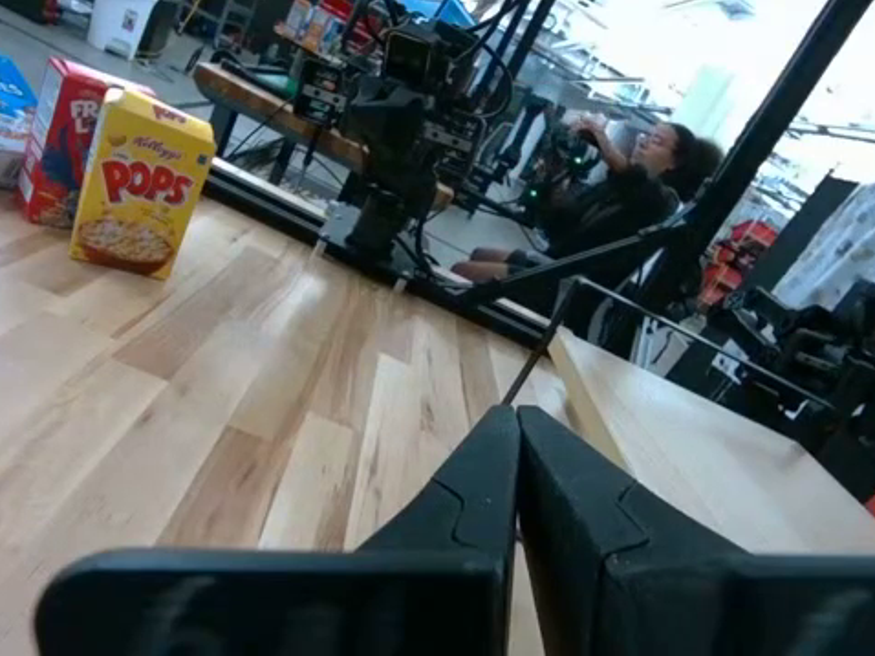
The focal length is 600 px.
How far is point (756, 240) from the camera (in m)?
3.843
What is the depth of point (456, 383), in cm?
59.6
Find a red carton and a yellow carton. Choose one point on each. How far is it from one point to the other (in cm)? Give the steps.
Red carton: at (74, 87), depth ~ 43.2 cm
Yellow carton: at (152, 151), depth ~ 43.4 cm
Offset in the image plane ~ 7.4 cm
Depth offset = 43.4 - 43.2 = 0.2 cm
Straight-line distance = sqrt(offset in the image plane**2 + depth offset**2) = sqrt(7.4**2 + 0.2**2) = 7.4 cm
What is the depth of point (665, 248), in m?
0.755
